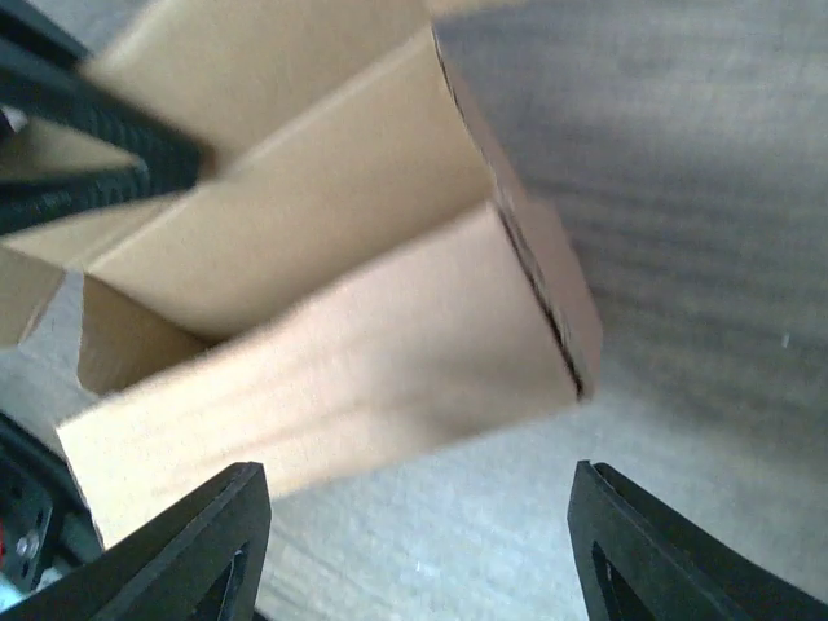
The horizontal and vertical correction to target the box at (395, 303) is 1 cm to the left and 2 cm up.
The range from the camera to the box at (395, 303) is 12 cm.
